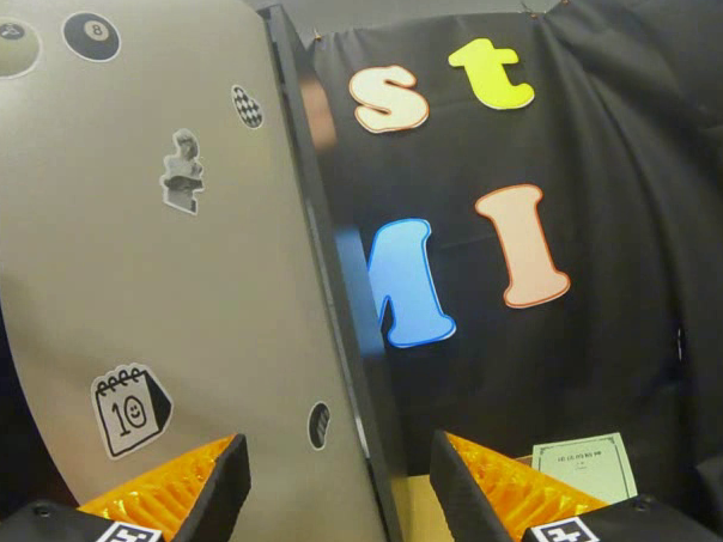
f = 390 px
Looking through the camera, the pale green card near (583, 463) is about twenty-one inches away.
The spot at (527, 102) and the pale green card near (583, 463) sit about thirty-four inches from each other.
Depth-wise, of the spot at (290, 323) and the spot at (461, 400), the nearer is the spot at (290, 323).
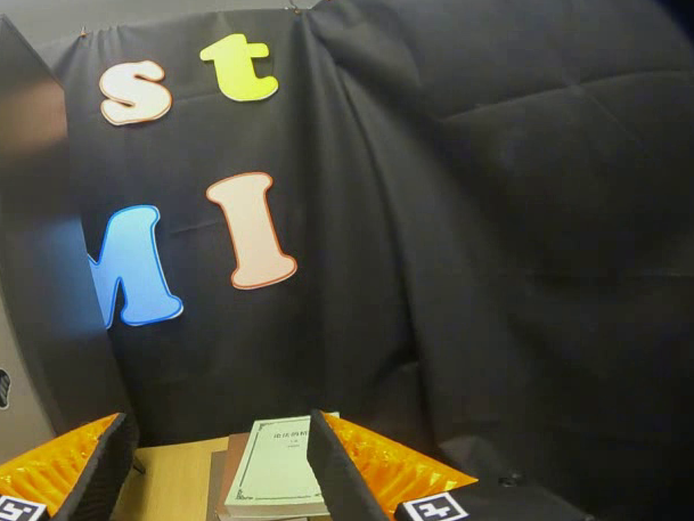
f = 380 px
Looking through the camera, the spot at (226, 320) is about thirty-three inches away.
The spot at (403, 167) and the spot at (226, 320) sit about twenty-two inches from each other.
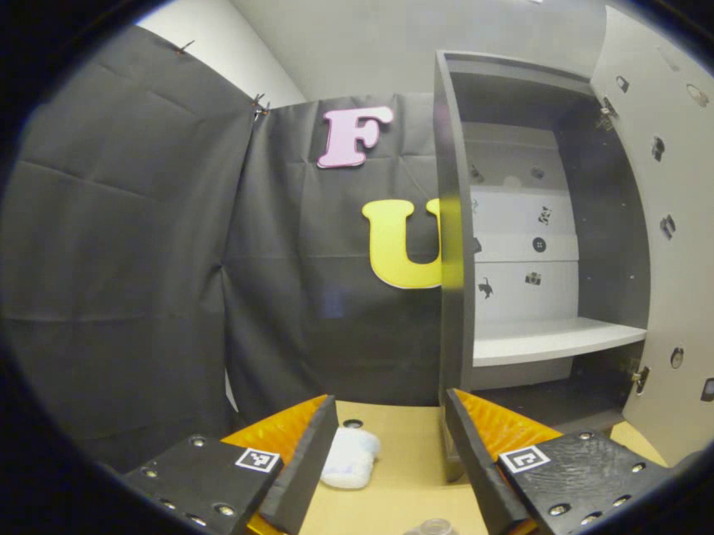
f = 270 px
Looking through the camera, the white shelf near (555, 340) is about fourteen inches away.
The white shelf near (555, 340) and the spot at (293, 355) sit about thirty-three inches from each other.
